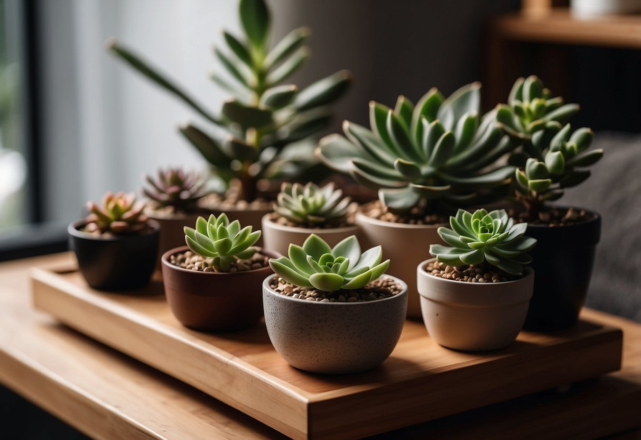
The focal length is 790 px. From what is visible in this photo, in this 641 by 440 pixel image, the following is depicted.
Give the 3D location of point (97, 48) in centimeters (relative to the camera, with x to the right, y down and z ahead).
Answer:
(-51, -40, 183)

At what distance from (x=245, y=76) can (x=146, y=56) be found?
719 mm

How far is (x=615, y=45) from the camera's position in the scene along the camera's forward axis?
1480 mm

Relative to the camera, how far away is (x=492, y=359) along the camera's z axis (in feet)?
2.48

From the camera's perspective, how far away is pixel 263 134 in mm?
1115

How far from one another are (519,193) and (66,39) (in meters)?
1.36

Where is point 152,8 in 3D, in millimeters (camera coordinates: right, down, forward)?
(-357, -451, 1695)

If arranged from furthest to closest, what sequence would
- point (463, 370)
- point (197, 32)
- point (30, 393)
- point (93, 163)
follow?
point (93, 163) → point (197, 32) → point (30, 393) → point (463, 370)

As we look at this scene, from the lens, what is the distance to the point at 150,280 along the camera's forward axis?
104cm

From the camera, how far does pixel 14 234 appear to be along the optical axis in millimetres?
1561

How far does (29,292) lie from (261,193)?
1.35 ft

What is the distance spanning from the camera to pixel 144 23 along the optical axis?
173cm

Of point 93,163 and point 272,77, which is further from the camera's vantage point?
point 93,163

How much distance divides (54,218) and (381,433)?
1.43 meters

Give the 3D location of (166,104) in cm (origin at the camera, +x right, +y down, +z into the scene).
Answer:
(-33, -25, 171)

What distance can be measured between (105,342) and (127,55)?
0.38m

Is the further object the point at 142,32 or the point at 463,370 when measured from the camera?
the point at 142,32

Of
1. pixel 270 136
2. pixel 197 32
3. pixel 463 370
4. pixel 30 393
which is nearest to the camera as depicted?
pixel 463 370

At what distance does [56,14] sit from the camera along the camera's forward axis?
1859mm

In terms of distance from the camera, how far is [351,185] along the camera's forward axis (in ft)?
4.28

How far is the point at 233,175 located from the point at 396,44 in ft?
1.94

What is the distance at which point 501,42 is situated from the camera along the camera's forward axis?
1.67 meters

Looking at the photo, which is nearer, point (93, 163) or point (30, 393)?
point (30, 393)
